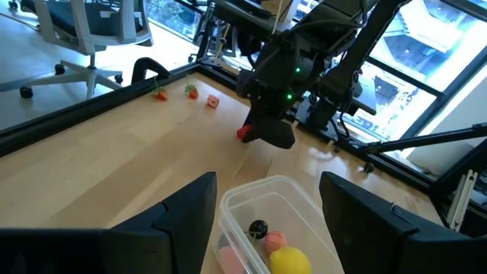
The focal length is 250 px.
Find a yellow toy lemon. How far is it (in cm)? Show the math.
Position in the image: (290, 261)
Opposite edges: (270, 260), (309, 260)
Size in the image = 309 − 270 = 39 px
Physical size ≈ 4.5 cm
Distance from the camera = focal length × physical size / size in the image = 250 × 4.5 / 39 = 28.8 cm
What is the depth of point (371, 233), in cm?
6.9
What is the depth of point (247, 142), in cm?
52.3
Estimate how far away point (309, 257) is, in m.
0.319
